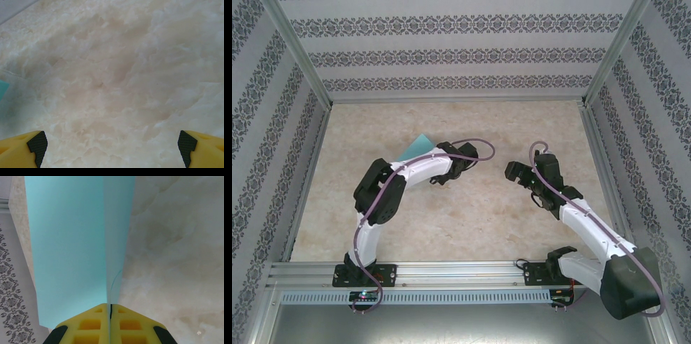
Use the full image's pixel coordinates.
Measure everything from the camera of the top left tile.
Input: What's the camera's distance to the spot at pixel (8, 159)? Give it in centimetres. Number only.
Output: 6.2
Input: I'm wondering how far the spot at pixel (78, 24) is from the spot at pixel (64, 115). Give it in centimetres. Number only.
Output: 20.8
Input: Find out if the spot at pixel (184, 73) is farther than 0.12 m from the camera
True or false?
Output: True
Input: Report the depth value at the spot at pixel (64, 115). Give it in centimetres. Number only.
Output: 26.1
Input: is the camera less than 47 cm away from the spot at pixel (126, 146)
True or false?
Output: True
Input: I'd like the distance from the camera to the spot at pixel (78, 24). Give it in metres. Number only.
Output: 0.319
